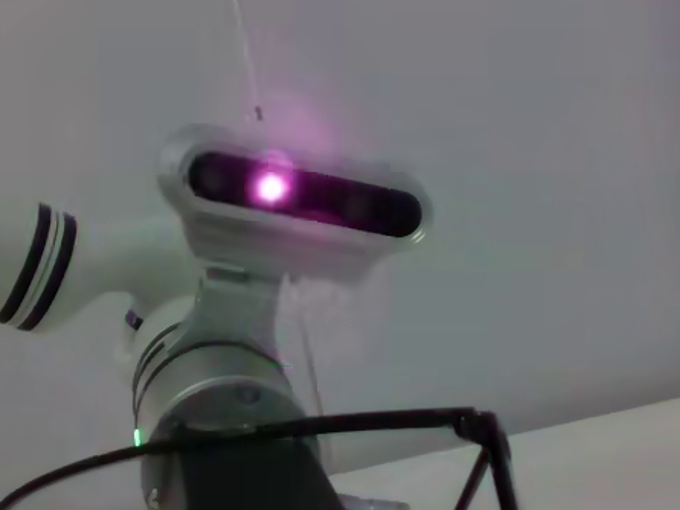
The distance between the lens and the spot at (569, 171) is 77 centimeters.
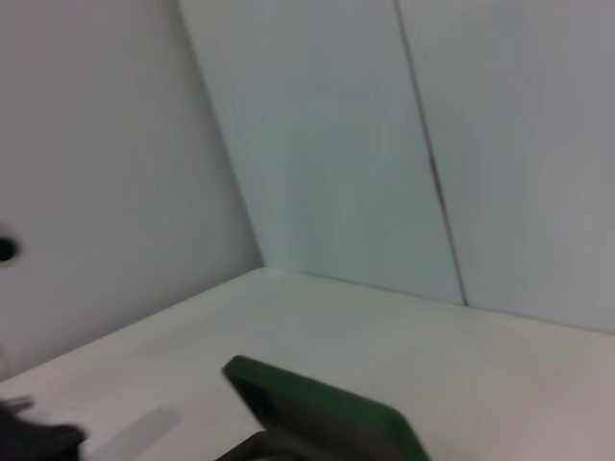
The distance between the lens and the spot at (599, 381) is 43 centimeters.
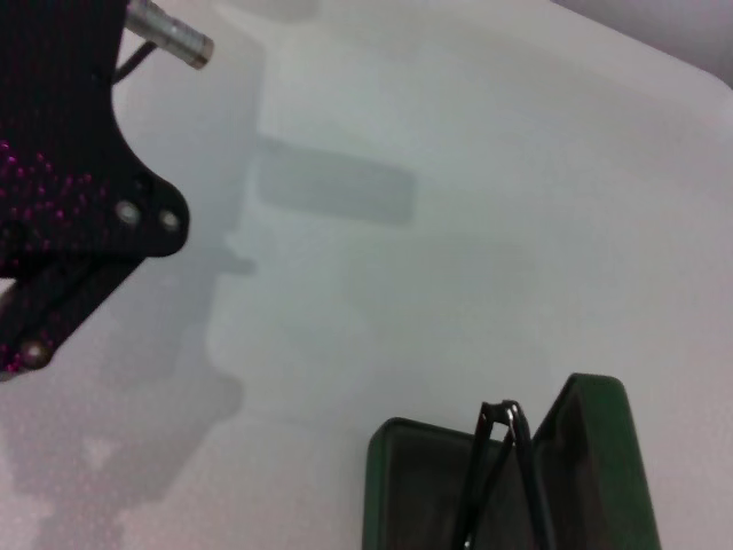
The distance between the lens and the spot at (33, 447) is 24 centimeters.
